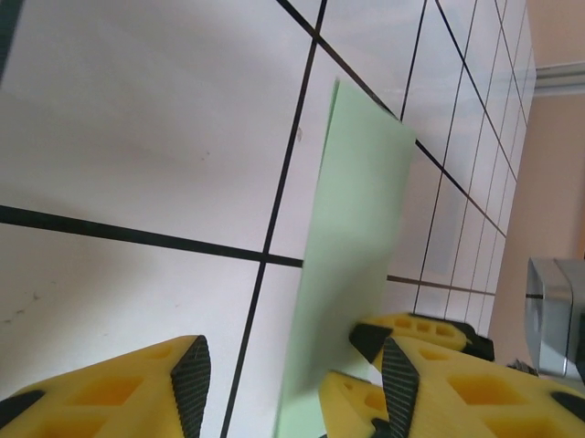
The surface at 211,355 has a depth from the camera of 5.4 inches.
The surface at 358,260 has a depth from the camera of 8.6 inches.
The depth of the surface at 85,253 is 3.8 inches.
Taking the surface at 146,179 as the reference, the surface at 365,342 is farther away by 4.4 inches.
